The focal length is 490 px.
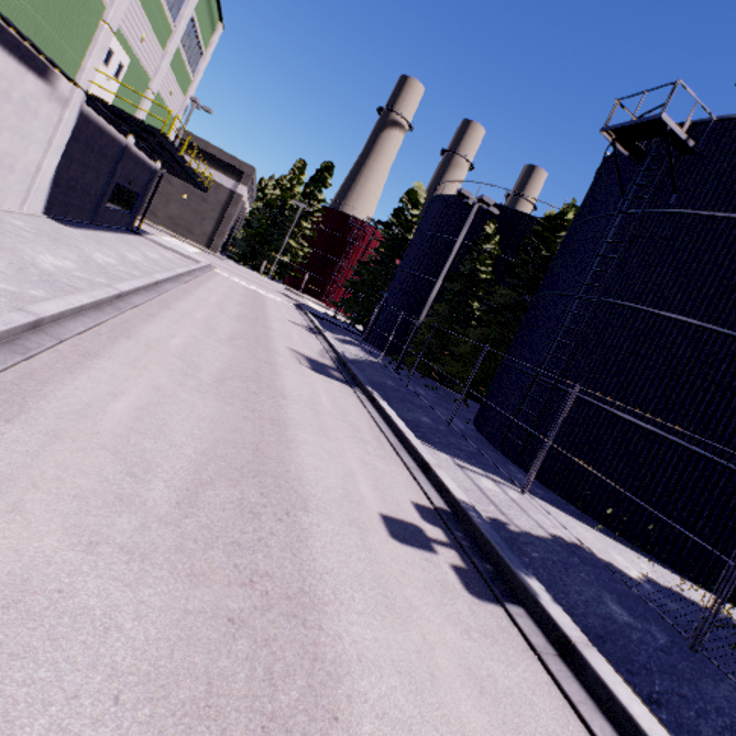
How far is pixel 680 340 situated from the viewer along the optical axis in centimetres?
1247

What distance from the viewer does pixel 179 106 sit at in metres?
33.0

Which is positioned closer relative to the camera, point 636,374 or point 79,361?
point 79,361

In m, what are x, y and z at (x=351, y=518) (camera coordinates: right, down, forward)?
(-0.19, 2.05, 6.79)

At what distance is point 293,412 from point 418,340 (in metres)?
19.4

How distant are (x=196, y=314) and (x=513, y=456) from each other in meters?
11.3

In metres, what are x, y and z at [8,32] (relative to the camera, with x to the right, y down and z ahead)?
(-9.64, -9.11, 13.87)

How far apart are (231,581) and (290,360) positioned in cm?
1182

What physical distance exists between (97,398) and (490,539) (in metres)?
6.02

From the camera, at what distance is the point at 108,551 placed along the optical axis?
13.9ft

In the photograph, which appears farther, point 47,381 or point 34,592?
point 47,381

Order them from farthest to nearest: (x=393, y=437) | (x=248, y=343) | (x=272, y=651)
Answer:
(x=248, y=343) > (x=393, y=437) > (x=272, y=651)

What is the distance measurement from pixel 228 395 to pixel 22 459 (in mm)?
4720

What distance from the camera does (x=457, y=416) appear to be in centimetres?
2044

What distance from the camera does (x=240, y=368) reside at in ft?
39.7

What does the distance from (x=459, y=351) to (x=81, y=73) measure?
64.9 feet

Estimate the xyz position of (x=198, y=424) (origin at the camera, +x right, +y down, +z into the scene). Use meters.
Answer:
(-2.50, 0.83, 7.61)

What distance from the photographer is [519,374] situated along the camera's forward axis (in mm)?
17462

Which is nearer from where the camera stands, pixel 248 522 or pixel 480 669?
pixel 480 669

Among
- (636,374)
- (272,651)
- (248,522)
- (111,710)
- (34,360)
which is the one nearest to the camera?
(111,710)

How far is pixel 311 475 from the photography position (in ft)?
25.0

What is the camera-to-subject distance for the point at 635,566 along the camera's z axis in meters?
10.3

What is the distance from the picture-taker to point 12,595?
3.48 meters
